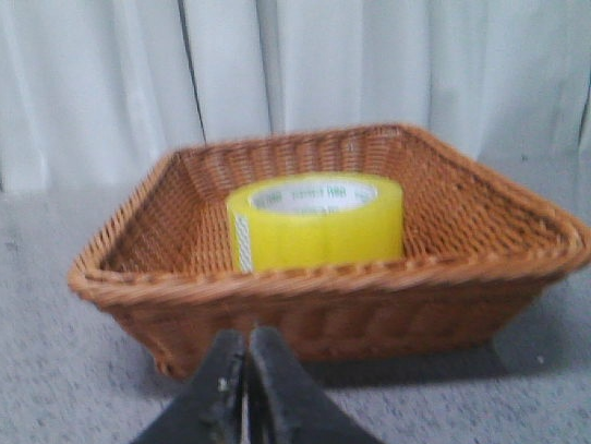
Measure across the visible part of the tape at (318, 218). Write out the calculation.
True size ≈ 10.3 cm
Edge pixels: (229, 228), (402, 211)
Apparent size = √((402 - 229)² + (228 - 211)²) = 174 px
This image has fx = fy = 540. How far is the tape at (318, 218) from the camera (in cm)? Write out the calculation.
Depth = focal length × true size / apparent size = 540 × 10.3 / 174 = 32.0 cm
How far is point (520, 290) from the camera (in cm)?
23.3
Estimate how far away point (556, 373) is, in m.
0.26
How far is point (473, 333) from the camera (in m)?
0.26
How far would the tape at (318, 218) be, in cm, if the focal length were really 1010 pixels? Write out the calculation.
Depth = focal length × true size / apparent size = 1010 × 10.3 / 174 = 59.8 cm
